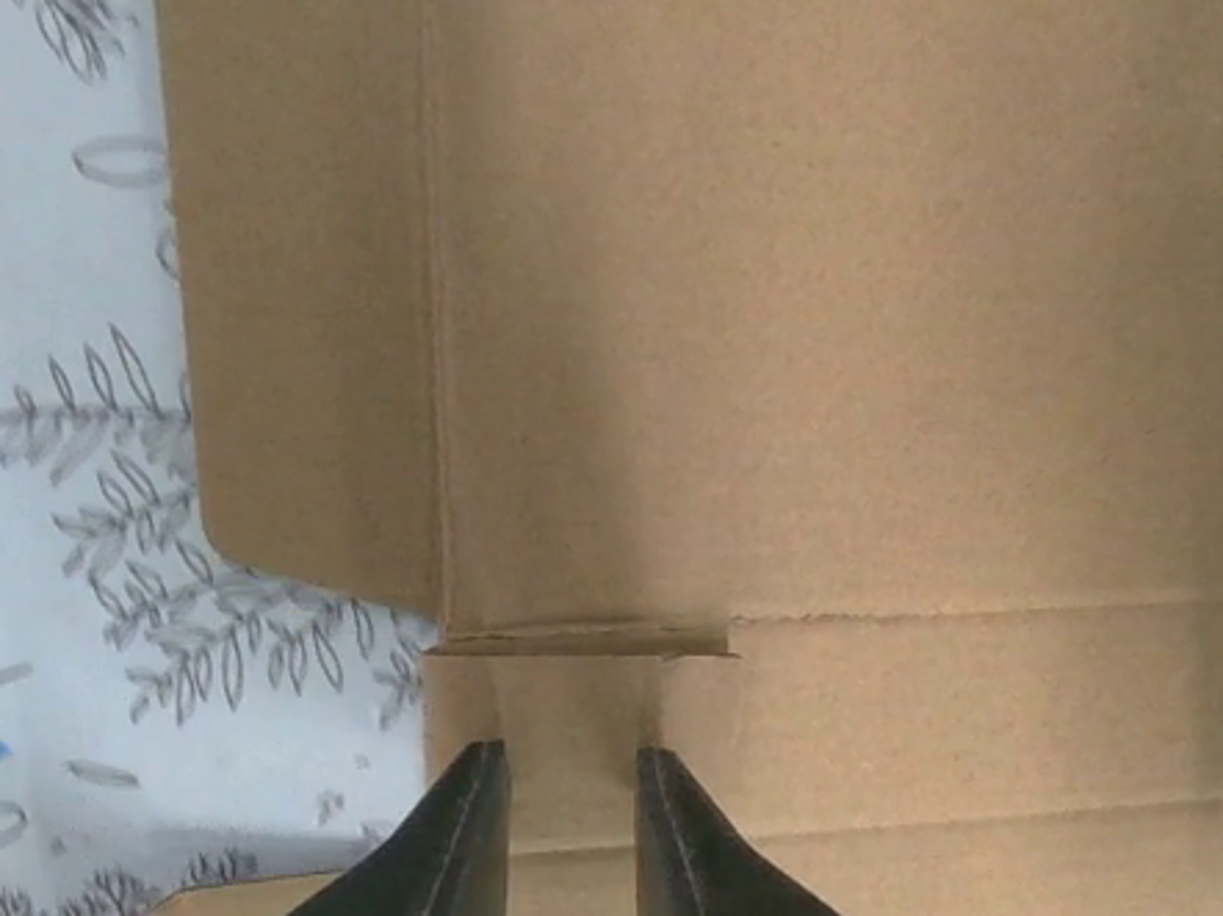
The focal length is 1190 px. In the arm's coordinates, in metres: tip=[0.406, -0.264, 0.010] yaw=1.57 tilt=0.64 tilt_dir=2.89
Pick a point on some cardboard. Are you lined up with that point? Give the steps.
Cardboard: at (1000, 372)
Spot straight below the gripper: (570, 754)
Offset right in the picture ≈ 0.055 m
Offset up in the picture ≈ 0.048 m
Picture right, in the arm's axes = (cos(yaw), sin(yaw)) = (cos(1.57), sin(1.57)) = (0.001, 1.000)
Picture up, in the arm's axes = (-sin(yaw), cos(yaw)) = (-1.000, 0.001)
Move = offset right * picture right + offset up * picture up = 0.055 * (0.001, 1.000) + 0.048 * (-1.000, 0.001) = (-0.048, 0.055) m
Goal = tip + move = (0.406, -0.264) + (-0.048, 0.055) = (0.358, -0.209) m
Distance to move = sqrt((-0.048)^2 + 0.055^2) = 0.073 m
Lined up (within 0.02 m)? 0.073 >= 0.02, so no
